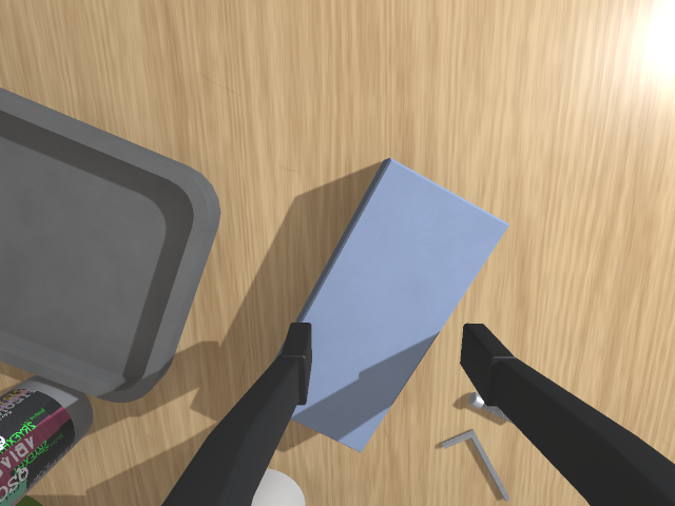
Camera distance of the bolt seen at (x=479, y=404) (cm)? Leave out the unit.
19.8

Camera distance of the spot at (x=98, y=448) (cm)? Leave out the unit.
22.1

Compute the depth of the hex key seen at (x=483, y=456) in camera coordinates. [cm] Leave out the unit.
21.1

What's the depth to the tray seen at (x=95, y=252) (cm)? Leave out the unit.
19.1

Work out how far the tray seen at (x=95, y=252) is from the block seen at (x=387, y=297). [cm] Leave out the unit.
15.6

